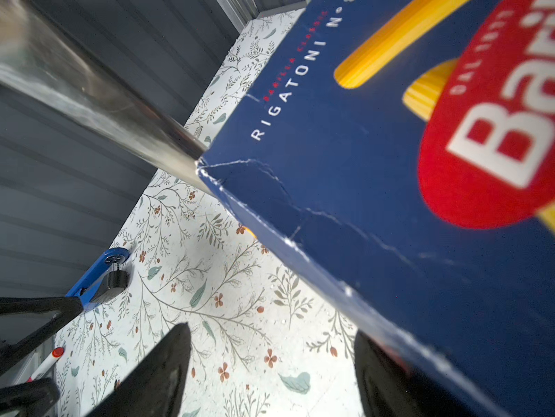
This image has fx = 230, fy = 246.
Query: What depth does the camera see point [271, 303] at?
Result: approx. 22.1 centimeters
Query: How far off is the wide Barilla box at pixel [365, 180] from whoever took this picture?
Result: approx. 6.8 centimeters
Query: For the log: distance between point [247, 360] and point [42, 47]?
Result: approx. 23.8 centimeters
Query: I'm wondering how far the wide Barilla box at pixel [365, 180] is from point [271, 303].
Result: approx. 18.2 centimeters
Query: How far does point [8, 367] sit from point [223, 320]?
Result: approx. 17.6 centimeters
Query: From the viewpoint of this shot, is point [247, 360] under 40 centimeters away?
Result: yes
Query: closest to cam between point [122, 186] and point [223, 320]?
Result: point [223, 320]
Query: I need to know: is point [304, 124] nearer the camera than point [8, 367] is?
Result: yes
